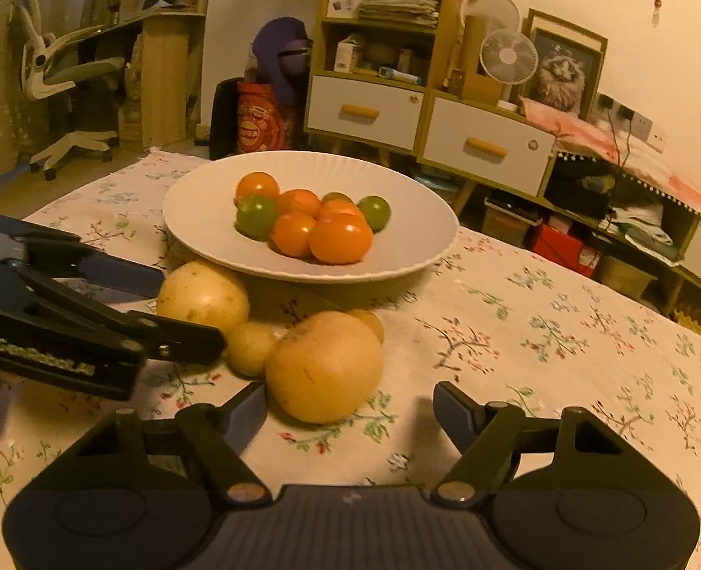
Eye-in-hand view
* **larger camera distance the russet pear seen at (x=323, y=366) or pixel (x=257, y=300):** pixel (x=257, y=300)
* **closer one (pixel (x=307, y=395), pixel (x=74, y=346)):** pixel (x=74, y=346)
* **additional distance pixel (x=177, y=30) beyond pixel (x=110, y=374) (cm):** 115.6
